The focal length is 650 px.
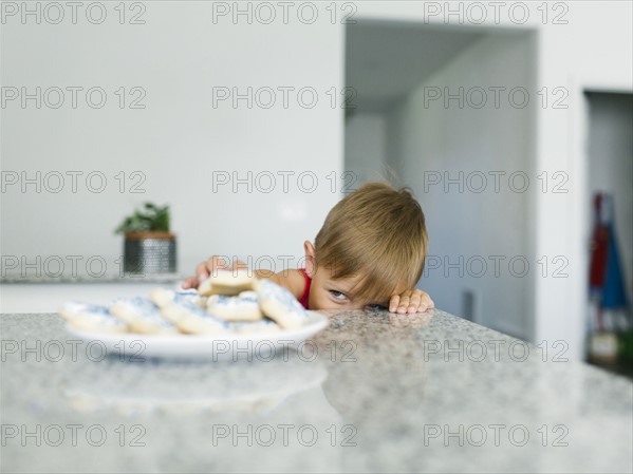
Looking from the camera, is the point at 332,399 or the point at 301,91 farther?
the point at 301,91

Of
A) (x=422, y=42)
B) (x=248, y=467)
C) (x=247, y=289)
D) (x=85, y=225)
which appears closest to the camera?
(x=248, y=467)

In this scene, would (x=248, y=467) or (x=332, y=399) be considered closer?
(x=248, y=467)

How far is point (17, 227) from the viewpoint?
3.06m

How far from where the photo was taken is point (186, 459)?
0.30m

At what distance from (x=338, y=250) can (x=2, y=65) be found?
259 cm

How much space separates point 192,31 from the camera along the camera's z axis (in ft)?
10.7

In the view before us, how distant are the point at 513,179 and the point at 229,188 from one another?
1983 millimetres

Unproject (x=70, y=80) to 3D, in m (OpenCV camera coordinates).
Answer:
(-1.20, -0.76, 3.14)

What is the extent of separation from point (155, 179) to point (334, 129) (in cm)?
94

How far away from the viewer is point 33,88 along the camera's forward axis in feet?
10.2

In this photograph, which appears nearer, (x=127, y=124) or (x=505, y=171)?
(x=127, y=124)

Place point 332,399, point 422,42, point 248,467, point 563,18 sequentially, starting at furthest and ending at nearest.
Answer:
point 422,42 → point 563,18 → point 332,399 → point 248,467

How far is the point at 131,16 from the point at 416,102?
4.33 meters

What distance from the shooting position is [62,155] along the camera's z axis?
3114mm

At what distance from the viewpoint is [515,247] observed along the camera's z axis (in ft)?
13.9

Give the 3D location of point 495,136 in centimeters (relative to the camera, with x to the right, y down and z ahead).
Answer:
(125, -70, 453)

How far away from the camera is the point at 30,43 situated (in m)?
3.11

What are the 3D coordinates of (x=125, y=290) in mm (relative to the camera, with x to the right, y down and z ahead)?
(-571, 161, 1926)

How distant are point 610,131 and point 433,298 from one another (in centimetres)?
255

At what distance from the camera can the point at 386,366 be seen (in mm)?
504

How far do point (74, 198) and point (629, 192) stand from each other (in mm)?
4077

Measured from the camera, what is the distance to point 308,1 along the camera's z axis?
11.1ft
